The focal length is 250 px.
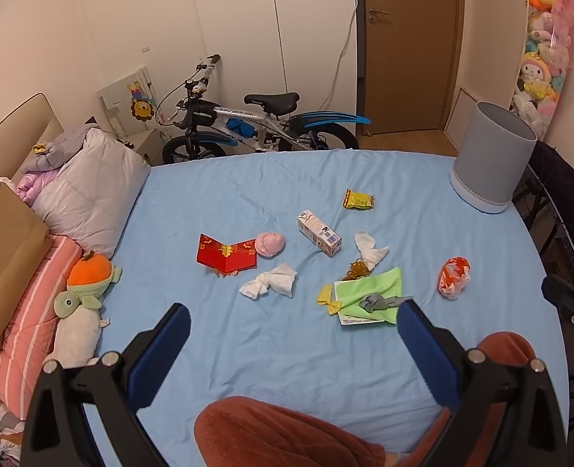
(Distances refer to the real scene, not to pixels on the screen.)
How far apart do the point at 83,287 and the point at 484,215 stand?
1.21 meters

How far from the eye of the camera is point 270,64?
44.98 inches

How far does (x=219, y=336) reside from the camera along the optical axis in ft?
1.67

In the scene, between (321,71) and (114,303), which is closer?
(114,303)

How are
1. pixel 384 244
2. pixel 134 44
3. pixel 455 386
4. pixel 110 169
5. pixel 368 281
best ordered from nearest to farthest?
pixel 455 386
pixel 368 281
pixel 384 244
pixel 110 169
pixel 134 44

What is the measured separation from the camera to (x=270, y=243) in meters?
0.61

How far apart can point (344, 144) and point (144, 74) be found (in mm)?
1263

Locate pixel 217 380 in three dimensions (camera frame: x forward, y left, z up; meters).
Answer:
(0.443, 0.145, -0.299)

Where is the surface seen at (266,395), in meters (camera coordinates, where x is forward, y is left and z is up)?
(0.421, 0.041, -0.315)

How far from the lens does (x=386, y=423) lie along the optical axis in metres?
0.36

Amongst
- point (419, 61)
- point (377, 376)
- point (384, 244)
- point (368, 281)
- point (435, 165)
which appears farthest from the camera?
point (419, 61)

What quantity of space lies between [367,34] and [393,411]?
182.1 cm

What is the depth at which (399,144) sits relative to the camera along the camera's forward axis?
172.5 cm

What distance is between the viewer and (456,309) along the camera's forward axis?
1.552 feet

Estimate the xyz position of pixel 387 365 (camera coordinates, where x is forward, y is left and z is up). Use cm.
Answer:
(43.0, -20.0, -26.3)

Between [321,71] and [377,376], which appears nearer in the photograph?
[377,376]

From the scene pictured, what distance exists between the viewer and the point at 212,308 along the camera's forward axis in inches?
21.87

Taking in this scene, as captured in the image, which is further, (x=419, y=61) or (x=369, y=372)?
(x=419, y=61)

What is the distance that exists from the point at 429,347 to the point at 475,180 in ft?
2.46

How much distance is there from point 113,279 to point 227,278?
1.217 feet

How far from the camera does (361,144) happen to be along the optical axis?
174.9 centimetres

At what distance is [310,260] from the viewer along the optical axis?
606mm

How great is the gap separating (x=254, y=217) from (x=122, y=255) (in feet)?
1.48
